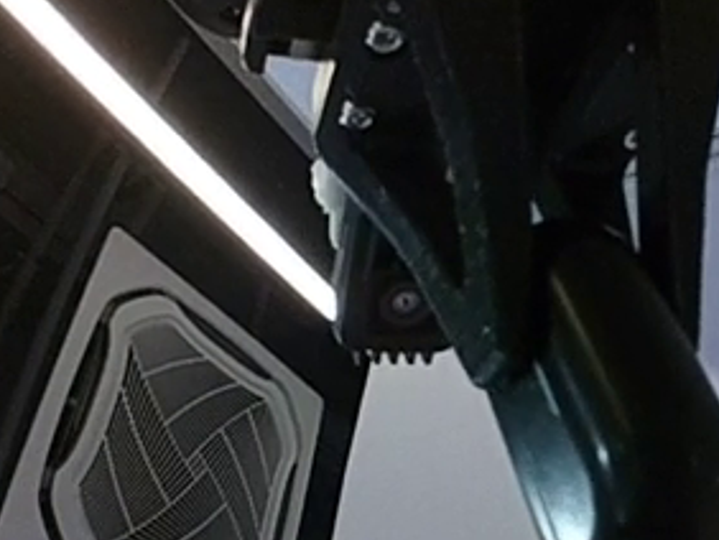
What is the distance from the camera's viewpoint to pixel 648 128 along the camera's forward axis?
0.141 metres

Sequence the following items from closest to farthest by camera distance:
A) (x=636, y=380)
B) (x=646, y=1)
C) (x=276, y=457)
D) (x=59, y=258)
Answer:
1. (x=636, y=380)
2. (x=646, y=1)
3. (x=59, y=258)
4. (x=276, y=457)

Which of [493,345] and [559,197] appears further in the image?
[559,197]

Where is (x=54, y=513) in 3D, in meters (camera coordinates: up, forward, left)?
(-0.536, 1.877, 0.718)

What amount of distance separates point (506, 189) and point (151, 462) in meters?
2.087

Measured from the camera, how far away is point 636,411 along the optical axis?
10.9cm

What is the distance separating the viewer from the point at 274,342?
245.4 cm

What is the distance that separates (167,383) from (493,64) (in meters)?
2.142

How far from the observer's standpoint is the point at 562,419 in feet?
0.385

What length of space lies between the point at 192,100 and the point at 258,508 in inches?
43.16

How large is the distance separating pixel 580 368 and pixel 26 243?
2.292 meters

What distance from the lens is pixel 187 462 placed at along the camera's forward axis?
2.159 meters

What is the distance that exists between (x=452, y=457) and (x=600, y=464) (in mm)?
802

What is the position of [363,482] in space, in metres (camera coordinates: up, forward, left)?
(-0.234, 0.942, -0.002)

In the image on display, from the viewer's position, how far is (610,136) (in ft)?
0.572

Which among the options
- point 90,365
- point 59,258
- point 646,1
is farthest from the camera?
point 59,258

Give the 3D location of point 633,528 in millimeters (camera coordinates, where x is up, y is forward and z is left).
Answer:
(-33, 105, -35)

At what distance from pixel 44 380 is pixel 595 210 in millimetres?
2024

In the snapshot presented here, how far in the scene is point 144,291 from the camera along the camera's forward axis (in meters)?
2.213

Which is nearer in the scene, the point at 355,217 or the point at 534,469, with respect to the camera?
the point at 534,469

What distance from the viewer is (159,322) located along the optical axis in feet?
7.273

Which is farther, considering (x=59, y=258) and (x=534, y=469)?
(x=59, y=258)

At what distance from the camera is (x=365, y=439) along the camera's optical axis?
97.9 cm
